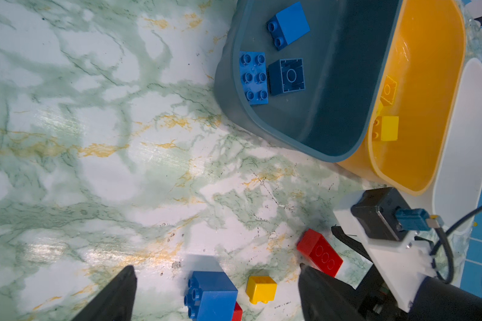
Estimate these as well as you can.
Question: Suppose this photo were printed on window glass so it reads correctly from indoors. Seen from indoors, is the small red lego near [315, 248] to the right or left of the blue brick near [212, 292]?
Answer: Right.

Question: Which way does the small red lego near [315, 248] slide in the picture if it's pulled away from the blue brick near [212, 292], left or right?
Answer: Right.

